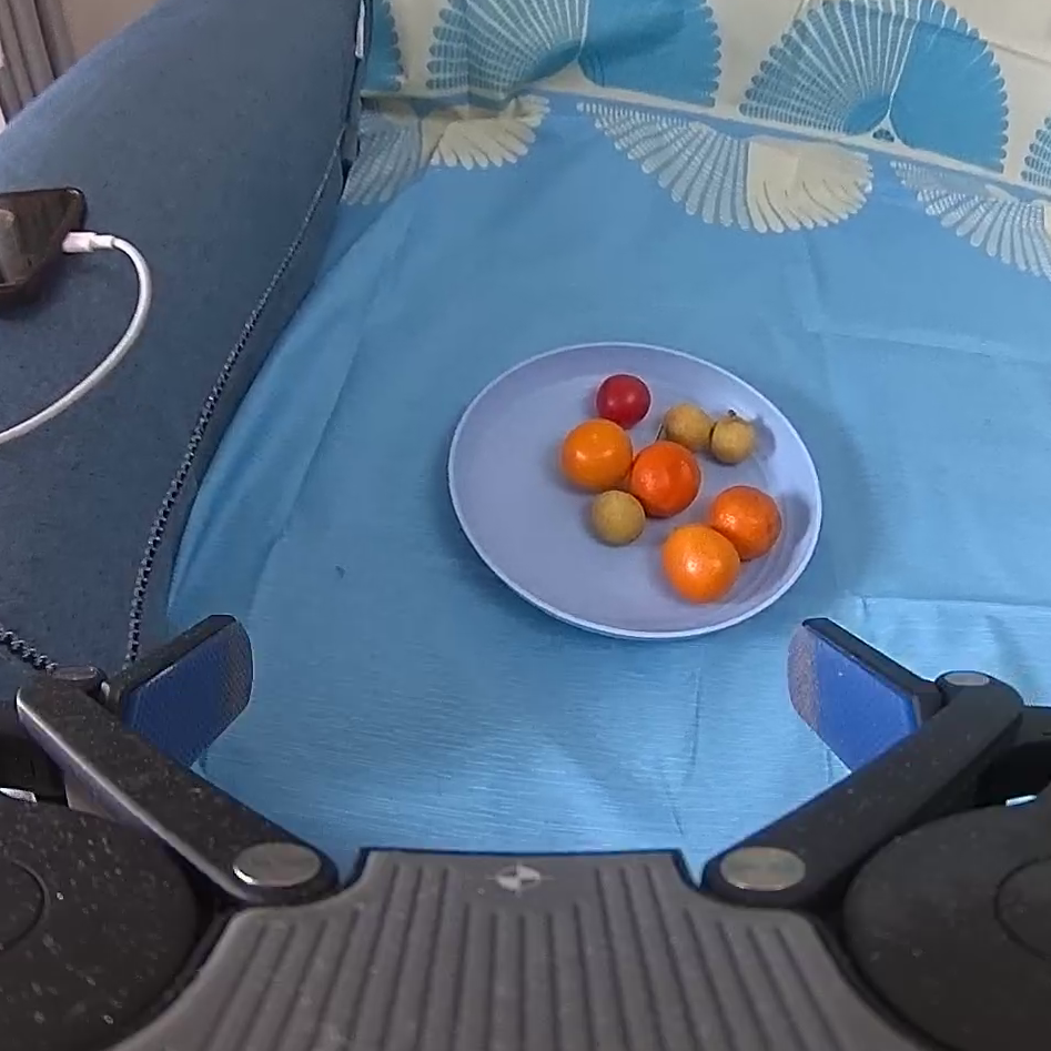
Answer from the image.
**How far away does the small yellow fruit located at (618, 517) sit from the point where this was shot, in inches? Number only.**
15.8

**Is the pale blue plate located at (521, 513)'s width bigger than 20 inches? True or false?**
false

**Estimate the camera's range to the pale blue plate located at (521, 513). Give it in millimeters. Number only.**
416

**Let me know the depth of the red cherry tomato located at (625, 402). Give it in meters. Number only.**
0.456

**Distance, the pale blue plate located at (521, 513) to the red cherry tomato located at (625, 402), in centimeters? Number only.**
9.0

